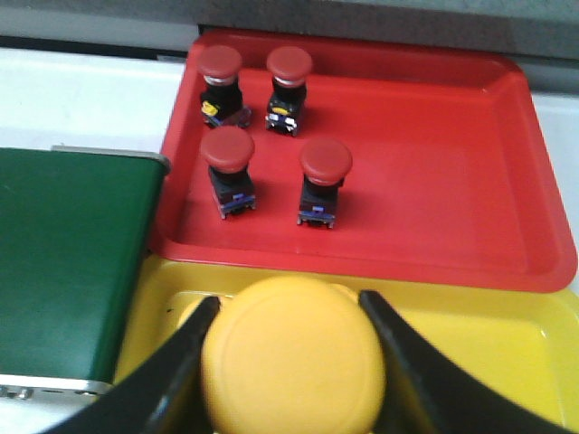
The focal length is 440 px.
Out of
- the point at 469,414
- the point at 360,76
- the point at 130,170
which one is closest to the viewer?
the point at 469,414

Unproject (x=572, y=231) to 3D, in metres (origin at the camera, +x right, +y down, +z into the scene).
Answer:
(0.238, 0.020, 0.376)

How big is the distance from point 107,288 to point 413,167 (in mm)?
278

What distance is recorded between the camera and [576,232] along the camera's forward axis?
375 millimetres

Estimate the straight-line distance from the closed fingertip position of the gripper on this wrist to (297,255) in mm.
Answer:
204

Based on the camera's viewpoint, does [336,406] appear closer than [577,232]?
Yes

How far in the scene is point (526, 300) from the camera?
0.321 metres

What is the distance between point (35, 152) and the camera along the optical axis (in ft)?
1.018

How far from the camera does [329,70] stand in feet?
1.501

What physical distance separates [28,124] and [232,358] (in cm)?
41.3

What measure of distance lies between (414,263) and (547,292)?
0.094 meters

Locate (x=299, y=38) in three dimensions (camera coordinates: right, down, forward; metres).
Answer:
(0.013, -0.162, 0.431)

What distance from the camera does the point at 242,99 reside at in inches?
15.74

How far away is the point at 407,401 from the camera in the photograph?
0.240 ft

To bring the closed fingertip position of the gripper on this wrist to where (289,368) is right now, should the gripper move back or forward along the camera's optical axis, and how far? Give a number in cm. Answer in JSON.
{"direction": "back", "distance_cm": 3.5}

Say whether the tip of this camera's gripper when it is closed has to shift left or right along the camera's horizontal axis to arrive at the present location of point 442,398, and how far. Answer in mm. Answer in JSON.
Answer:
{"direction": "right", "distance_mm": 21}

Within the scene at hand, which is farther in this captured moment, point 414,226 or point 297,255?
point 414,226

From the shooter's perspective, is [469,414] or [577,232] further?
[577,232]

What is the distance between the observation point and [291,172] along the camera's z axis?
39.6cm

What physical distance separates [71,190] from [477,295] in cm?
28.9

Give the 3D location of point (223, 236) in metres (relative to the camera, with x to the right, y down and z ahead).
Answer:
(-0.050, 0.024, 0.356)

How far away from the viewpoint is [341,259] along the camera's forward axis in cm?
32.0

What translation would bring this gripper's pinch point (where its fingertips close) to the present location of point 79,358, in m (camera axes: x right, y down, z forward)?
(-0.115, 0.050, 0.125)

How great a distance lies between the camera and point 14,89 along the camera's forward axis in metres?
0.434

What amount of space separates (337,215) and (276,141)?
0.095m

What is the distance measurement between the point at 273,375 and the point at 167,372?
19 millimetres

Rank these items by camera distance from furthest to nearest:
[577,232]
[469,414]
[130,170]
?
1. [577,232]
2. [130,170]
3. [469,414]
